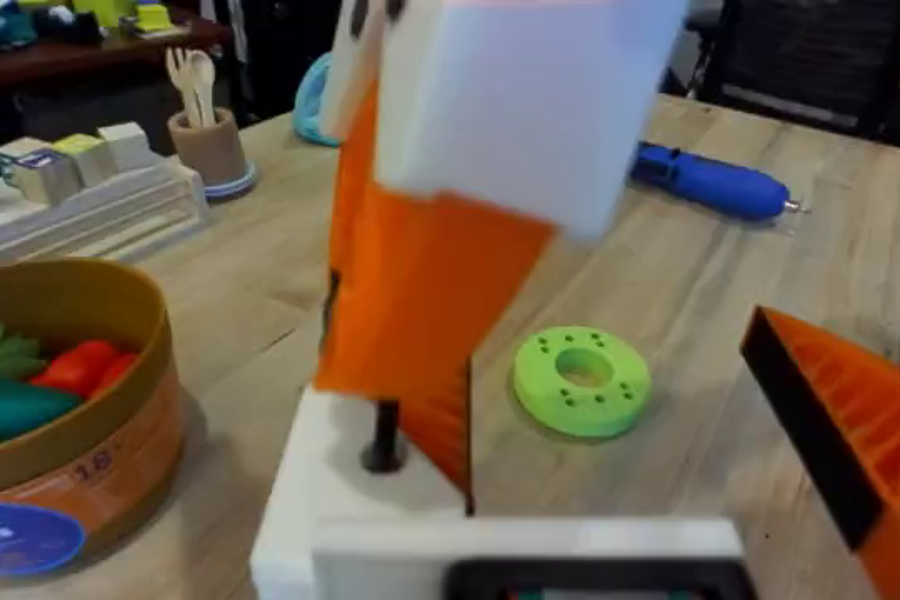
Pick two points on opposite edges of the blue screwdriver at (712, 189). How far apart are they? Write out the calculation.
Actual size: about 4.5 cm
Edge pixels: (708, 207), (721, 162)
Size in pixels = sqrt((721 - 708)^2 + (207 - 162)^2) = 47 px
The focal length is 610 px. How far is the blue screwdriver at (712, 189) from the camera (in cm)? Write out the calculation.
Depth = focal length * actual size / size in pixels = 610 * 4.5 / 47 = 58.4 cm
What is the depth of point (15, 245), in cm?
43.8
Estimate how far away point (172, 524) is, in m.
0.31
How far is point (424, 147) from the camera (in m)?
0.09
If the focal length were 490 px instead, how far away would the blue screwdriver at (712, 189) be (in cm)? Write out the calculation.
Depth = focal length * actual size / size in pixels = 490 * 4.5 / 47 = 46.9 cm
